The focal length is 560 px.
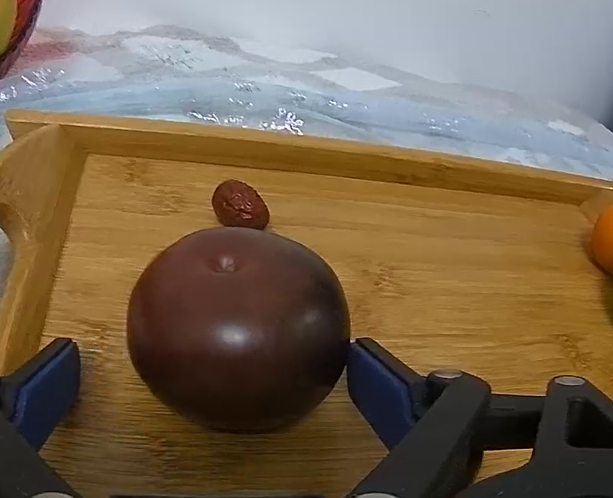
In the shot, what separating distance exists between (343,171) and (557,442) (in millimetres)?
223

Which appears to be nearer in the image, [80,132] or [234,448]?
[234,448]

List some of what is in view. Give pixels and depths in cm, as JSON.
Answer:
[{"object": "round dark-purple fruit", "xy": [237, 326], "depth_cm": 13.6}, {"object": "rimmed bamboo tray", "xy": [406, 256], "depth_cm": 25.1}]

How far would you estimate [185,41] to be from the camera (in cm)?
48.1

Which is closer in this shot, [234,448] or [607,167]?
[234,448]

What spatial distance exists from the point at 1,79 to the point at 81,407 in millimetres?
216

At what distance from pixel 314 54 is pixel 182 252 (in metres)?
0.452

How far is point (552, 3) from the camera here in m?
0.583

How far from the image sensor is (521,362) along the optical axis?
21.5cm

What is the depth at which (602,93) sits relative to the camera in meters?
0.678

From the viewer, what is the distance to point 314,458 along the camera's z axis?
0.535ft

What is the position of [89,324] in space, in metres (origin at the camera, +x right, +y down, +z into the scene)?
(-0.073, 0.027, 0.179)

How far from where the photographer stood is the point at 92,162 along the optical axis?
249mm

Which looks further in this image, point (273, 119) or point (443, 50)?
point (443, 50)

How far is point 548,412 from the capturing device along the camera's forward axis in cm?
8.9

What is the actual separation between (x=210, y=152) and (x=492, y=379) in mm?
168

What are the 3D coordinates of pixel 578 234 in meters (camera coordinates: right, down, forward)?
(0.164, -0.006, 0.305)

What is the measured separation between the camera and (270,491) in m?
0.151
